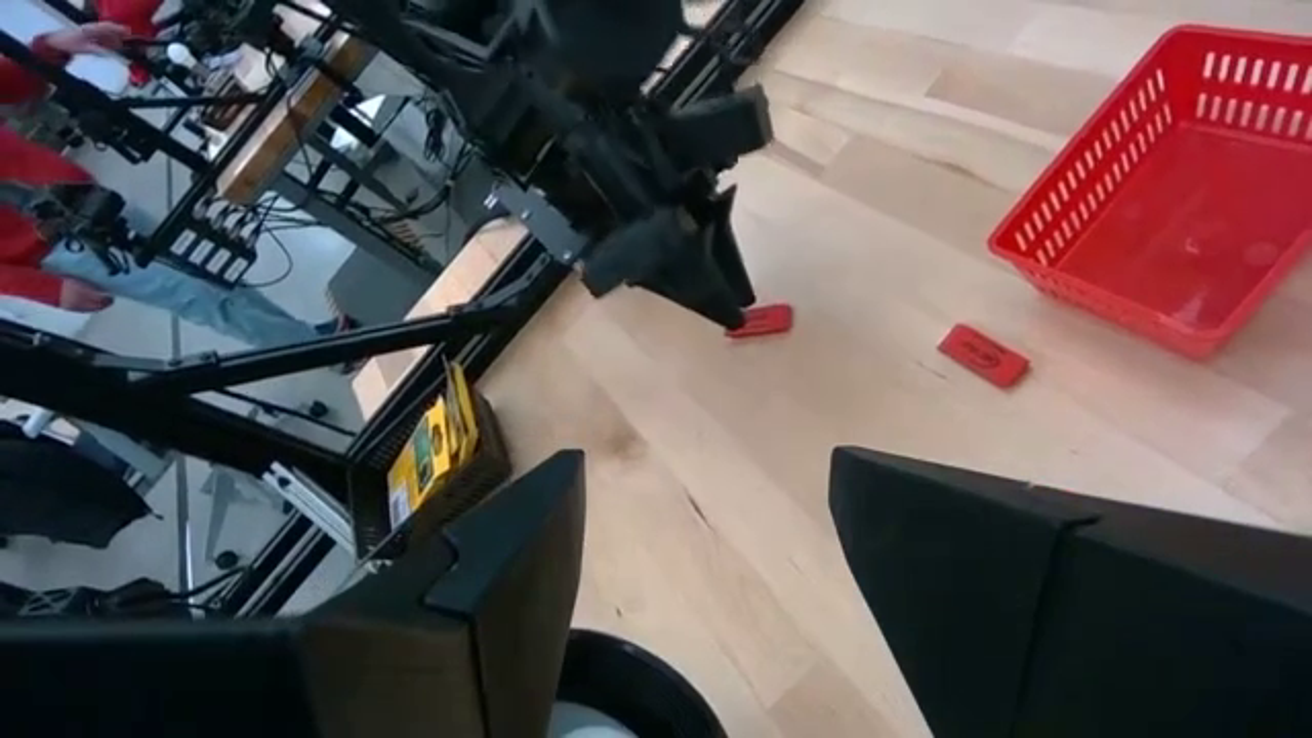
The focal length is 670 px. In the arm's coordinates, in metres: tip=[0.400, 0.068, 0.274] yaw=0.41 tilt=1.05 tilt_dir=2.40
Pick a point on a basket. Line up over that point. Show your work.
Basket: pixel (1169, 195)
Where the gripper would land: (1033, 668)
Offset right in the picture ≈ 0.130 m
Offset up in the picture ≈ 0.227 m
Picture right, in the arm's axes = (cos(yaw), sin(yaw)) = (cos(0.41), sin(0.41)) = (0.917, 0.399)
Picture up, in the arm's axes = (-sin(yaw), cos(yaw)) = (-0.399, 0.917)
Move = offset right · picture right + offset up · picture up = 0.130 · (0.917, 0.399) + 0.227 · (-0.399, 0.917) = (0.029, 0.260) m
Target = tip + move = (0.400, 0.068) + (0.029, 0.260) = (0.429, 0.328) m
Length of the move = √(0.029² + 0.260²) = 0.262 m
Already lined up (within 0.02 m)? 0.262 ≥ 0.02, so no
